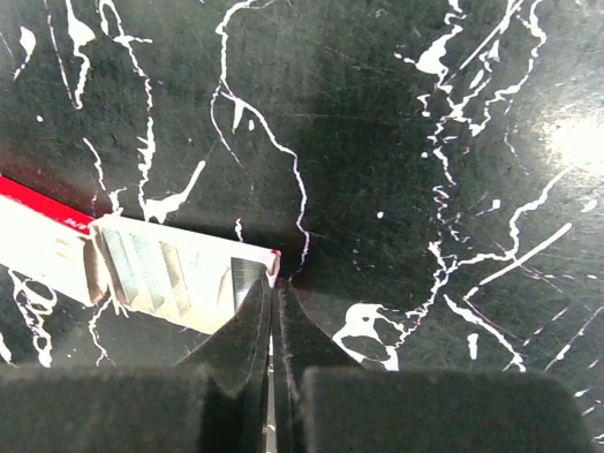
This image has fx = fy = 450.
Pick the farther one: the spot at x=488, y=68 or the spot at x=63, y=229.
spot at x=63, y=229
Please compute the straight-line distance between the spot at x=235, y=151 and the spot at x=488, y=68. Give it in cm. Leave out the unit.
6.9
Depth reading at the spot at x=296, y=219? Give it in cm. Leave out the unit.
13.9
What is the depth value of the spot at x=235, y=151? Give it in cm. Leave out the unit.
13.3
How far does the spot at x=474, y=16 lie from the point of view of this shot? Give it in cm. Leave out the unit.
9.7
